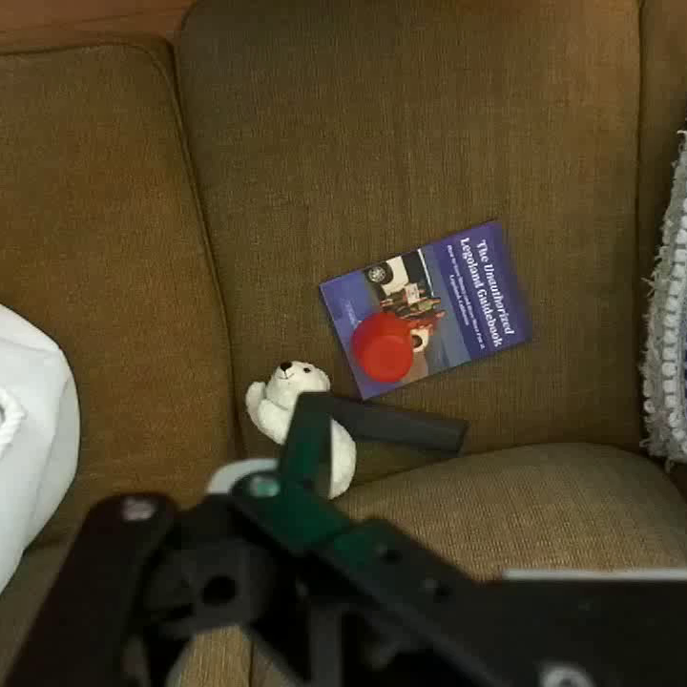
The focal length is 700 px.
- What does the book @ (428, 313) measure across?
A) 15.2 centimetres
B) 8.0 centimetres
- A)
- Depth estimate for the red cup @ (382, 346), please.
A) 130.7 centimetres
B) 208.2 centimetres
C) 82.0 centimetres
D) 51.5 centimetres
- C)
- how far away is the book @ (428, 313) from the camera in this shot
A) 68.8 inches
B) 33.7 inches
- B)
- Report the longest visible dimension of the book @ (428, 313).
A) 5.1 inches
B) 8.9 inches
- B)
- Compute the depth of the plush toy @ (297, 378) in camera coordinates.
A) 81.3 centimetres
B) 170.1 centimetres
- A)
